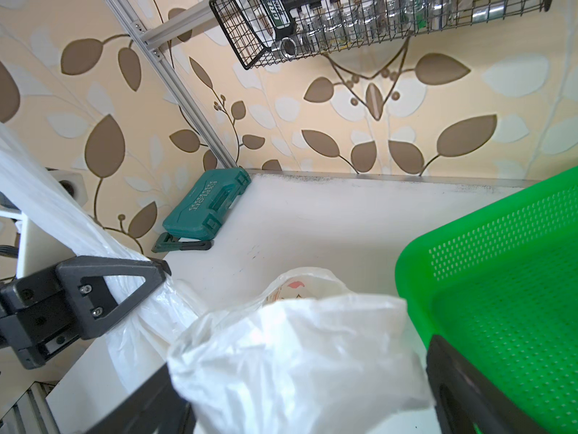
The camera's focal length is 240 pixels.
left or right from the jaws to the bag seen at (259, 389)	left
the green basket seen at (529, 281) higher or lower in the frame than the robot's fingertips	higher
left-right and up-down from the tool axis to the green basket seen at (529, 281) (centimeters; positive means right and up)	(31, -15)
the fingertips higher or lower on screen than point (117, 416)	higher
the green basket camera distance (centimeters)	35
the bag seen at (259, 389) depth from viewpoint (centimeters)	7
